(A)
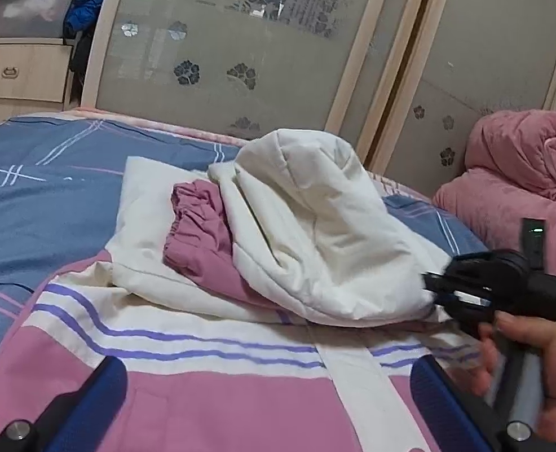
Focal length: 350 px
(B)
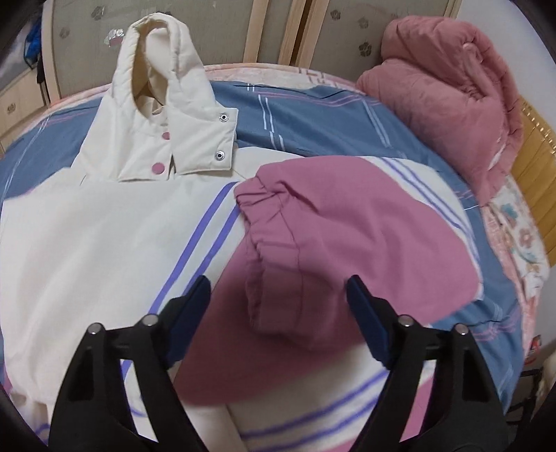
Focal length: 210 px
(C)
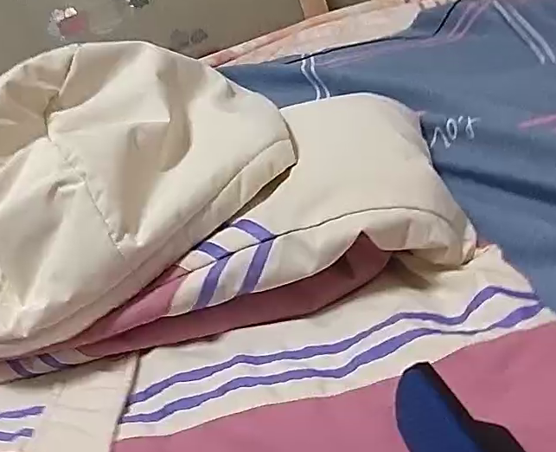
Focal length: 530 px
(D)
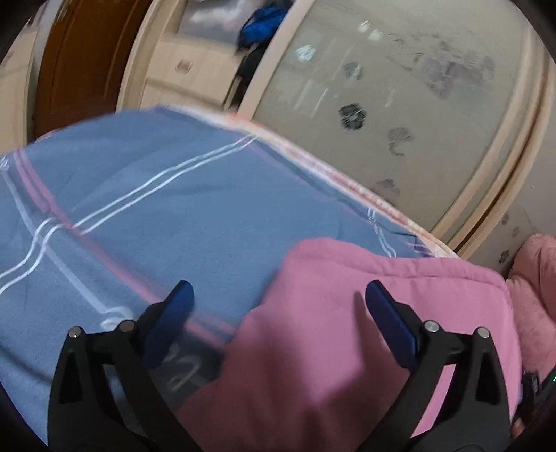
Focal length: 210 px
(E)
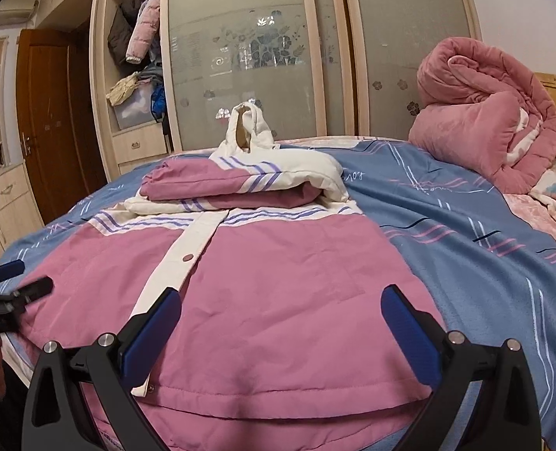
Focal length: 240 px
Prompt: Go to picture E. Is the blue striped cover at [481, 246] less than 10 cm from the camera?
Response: No.

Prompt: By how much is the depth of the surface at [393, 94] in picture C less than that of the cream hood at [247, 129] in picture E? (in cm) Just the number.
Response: 15.4

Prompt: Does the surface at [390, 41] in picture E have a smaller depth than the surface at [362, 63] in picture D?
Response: No.

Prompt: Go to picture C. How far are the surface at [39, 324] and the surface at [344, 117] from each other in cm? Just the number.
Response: 21.8

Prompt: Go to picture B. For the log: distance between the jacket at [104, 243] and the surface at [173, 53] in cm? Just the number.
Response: 24.0

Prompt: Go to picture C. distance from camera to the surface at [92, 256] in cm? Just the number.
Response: 25.8

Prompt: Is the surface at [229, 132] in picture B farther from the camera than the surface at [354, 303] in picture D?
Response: Yes.

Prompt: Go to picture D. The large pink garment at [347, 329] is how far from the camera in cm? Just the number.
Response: 9.4

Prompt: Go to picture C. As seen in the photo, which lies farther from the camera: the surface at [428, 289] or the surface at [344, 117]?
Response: surface at [344, 117]

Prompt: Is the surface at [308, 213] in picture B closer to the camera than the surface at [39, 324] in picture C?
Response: Yes.

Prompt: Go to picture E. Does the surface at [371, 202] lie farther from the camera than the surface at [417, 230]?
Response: Yes.

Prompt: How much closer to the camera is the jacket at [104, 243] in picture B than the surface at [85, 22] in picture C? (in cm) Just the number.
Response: 83.1

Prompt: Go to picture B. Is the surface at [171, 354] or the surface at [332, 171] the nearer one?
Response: surface at [171, 354]

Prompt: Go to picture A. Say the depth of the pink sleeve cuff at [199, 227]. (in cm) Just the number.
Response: 29.3

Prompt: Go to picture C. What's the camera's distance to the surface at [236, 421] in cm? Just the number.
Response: 22.7

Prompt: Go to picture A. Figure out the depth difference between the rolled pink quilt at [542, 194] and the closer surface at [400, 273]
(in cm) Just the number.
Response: 46.1

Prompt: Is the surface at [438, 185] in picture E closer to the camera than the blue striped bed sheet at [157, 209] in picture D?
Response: No.

